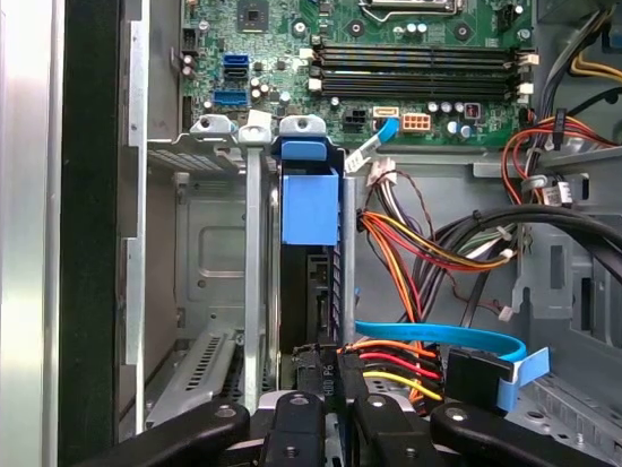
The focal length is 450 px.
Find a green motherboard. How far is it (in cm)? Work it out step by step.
Position in the image: (352, 25)
Opposite edges: (183, 35), (532, 35)
Size in pixels = 532 − 183 = 349 px
True size ≈ 24.2 cm
Depth = focal length × true size ÷ size in pixels = 450 × 24.2 ÷ 349 = 31.2 cm
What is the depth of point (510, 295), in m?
0.316
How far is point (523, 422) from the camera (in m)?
0.221
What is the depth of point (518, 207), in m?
0.253
